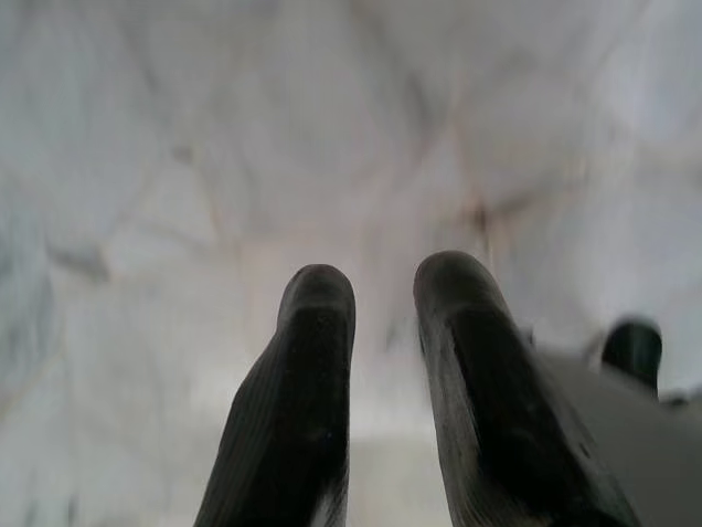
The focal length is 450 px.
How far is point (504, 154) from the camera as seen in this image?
0.628 meters

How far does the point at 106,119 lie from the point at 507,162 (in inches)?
26.64

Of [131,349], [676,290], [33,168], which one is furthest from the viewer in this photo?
[33,168]

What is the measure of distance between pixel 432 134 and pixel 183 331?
0.477 m

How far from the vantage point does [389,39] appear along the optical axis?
649mm

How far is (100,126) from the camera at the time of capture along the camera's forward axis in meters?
0.784

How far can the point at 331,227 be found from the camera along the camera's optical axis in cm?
66.1

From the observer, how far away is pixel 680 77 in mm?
601

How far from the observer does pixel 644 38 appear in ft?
1.992

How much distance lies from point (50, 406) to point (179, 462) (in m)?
0.242

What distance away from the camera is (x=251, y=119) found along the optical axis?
678 mm

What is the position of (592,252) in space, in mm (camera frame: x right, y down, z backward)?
(336, -15, -615)

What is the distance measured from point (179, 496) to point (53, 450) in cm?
23.4

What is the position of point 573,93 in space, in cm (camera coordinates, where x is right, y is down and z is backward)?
(31.1, -23.8, -61.7)

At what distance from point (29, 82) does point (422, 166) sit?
78.7 centimetres

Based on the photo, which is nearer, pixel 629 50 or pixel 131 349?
pixel 629 50

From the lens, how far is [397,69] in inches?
25.49

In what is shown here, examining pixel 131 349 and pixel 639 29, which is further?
pixel 131 349

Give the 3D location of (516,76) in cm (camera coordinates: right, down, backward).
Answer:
(23.4, -26.4, -62.6)

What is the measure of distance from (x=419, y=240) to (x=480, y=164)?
0.138 meters

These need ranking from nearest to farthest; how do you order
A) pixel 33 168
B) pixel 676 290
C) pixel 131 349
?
pixel 676 290, pixel 131 349, pixel 33 168

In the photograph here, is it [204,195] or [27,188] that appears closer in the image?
[204,195]

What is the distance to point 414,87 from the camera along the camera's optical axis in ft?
2.113
